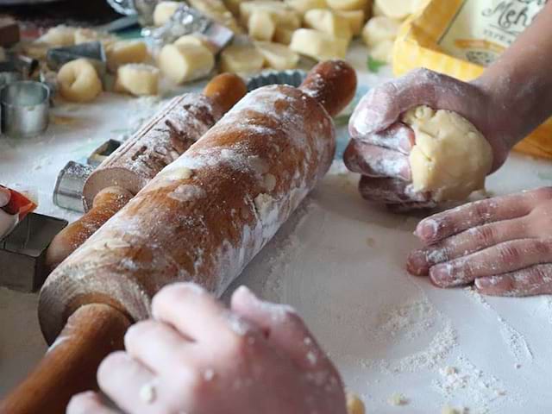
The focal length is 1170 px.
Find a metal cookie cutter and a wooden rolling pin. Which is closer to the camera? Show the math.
Metal cookie cutter: pixel (277, 78), depth ≈ 128.4 cm
Wooden rolling pin: pixel (146, 158), depth ≈ 104.0 cm
Compare the depths: 104.0 < 128.4
Closer: wooden rolling pin
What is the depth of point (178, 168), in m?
0.973
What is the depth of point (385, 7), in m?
1.462
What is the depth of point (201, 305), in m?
0.772
